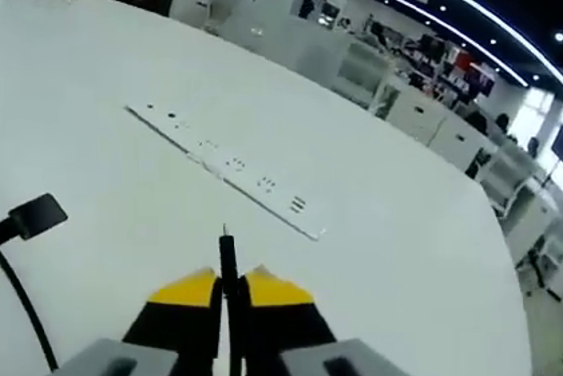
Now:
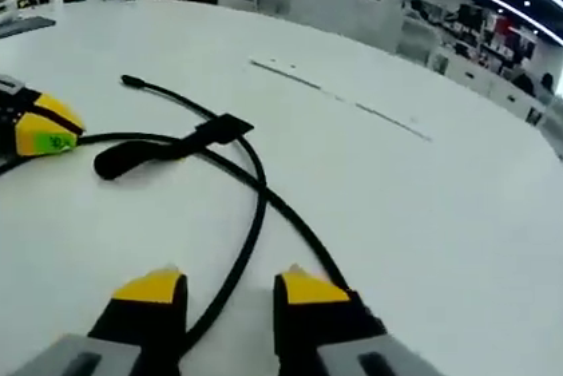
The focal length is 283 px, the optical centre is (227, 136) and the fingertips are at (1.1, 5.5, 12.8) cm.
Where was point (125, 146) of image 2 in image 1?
out of view
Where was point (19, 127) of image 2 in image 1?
out of view
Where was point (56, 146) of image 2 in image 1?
out of view
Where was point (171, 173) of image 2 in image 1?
out of view
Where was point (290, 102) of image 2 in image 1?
[150, 168]
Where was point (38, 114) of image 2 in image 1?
out of view
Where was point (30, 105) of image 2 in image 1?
out of view
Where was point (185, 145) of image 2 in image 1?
out of view
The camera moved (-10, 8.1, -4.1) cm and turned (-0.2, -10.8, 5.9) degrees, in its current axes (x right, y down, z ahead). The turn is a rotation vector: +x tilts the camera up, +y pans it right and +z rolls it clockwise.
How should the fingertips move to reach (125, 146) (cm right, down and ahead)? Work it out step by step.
Same point in image 1: out of view, so can't triangulate
Estimated depth ≈ 18.3 cm
Right of the camera ≈ -7.0 cm
Down from the camera ≈ 0.6 cm
Offset = (right, down, depth) - fingertips = (-7.0, 0.6, 18.3) - (1.1, 5.5, 12.8) = (-8.1, -4.9, 5.5) cm
Between the fingers? no
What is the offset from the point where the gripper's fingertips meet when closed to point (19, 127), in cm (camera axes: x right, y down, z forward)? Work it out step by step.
Same point in image 1: out of view, so can't triangulate
Estimated depth ≈ 16.3 cm
Right of the camera ≈ -15.0 cm
Down from the camera ≈ -0.7 cm
Offset = (right, down, depth) - fingertips = (-15.0, -0.7, 16.3) - (1.1, 5.5, 12.8) = (-16.1, -6.2, 3.5) cm
Between the fingers? no
